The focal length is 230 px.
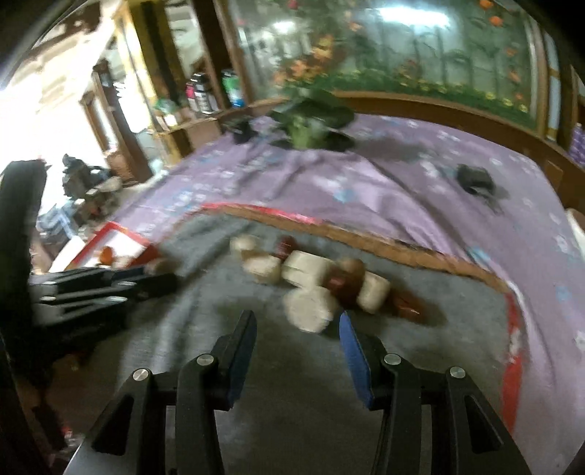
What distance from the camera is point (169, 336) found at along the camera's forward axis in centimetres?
16.8

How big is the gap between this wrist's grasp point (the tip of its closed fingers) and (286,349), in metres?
0.033

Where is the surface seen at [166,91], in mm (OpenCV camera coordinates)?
(-1208, -1580, 1407)

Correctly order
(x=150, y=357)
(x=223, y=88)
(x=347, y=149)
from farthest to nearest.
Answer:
1. (x=223, y=88)
2. (x=347, y=149)
3. (x=150, y=357)

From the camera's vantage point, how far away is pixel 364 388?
68mm

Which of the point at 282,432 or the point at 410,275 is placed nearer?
the point at 282,432

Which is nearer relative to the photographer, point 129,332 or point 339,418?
point 339,418

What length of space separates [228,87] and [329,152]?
1.387m

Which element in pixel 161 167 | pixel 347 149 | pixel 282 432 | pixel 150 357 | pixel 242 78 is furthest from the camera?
pixel 161 167

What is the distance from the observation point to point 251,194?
305 mm

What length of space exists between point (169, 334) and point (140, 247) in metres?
0.171

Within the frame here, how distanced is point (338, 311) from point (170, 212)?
32.4cm

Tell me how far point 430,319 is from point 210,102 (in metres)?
1.957

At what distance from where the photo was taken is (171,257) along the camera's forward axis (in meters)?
0.240

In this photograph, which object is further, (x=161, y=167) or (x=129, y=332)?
(x=161, y=167)

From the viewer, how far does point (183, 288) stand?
20.2 cm

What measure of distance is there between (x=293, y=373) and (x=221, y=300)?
0.091 meters

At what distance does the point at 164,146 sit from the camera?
1.755m

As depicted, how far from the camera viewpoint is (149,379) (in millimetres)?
61

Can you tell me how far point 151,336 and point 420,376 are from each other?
0.685ft

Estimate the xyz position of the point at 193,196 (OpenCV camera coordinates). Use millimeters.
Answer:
(-173, -108, 348)

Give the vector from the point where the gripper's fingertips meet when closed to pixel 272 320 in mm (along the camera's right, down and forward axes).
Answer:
(-18, 9, 36)

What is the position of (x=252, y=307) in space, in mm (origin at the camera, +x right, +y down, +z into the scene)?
(-34, 39, 176)

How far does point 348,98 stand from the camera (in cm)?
95.1

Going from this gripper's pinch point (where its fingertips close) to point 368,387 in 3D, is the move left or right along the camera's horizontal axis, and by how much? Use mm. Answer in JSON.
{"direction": "right", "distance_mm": 24}

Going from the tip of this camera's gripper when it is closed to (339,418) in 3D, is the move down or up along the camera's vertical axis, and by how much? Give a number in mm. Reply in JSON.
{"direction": "down", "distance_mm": 60}

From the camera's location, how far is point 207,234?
0.825ft
